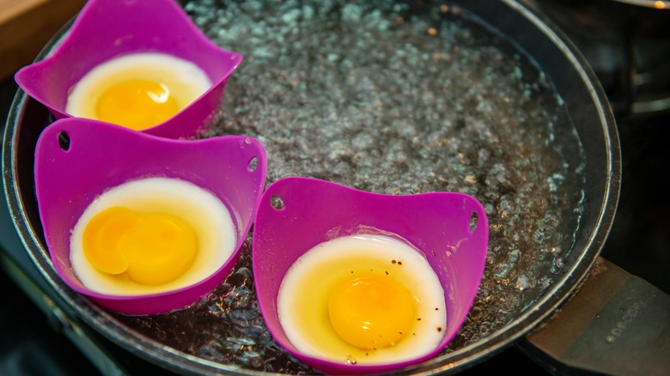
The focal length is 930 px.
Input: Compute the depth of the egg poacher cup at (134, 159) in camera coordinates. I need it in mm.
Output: 390mm.
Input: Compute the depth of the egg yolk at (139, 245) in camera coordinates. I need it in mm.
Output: 364mm.
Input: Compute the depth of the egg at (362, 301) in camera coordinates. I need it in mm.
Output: 356mm.
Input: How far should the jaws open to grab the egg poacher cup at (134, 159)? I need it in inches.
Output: 3.6in.
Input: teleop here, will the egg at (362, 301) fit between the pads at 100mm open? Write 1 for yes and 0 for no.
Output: 1
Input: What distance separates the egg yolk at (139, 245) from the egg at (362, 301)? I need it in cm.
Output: 9.0cm.
